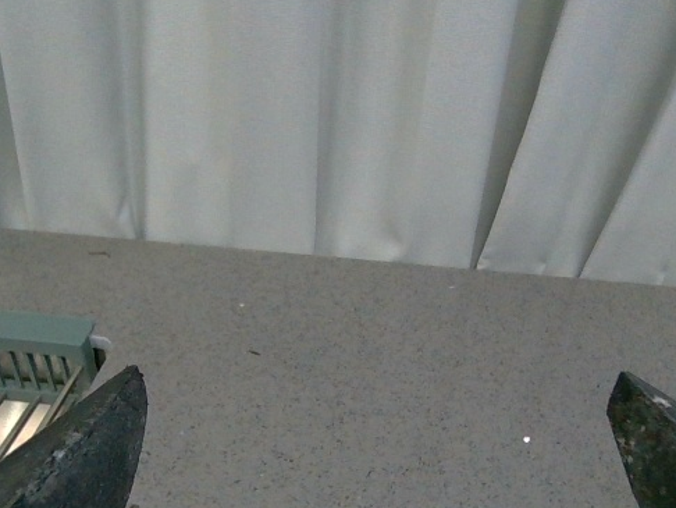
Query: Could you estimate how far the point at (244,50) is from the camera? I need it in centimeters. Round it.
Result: Looks like 55 centimeters.
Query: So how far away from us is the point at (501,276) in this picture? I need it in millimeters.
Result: 662 millimeters from the camera.
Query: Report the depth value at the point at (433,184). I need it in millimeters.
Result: About 615 millimeters.
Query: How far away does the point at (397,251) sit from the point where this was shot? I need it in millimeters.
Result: About 667 millimeters.
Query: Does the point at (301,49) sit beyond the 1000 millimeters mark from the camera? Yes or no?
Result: No.
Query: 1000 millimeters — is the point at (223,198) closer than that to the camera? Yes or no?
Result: Yes.
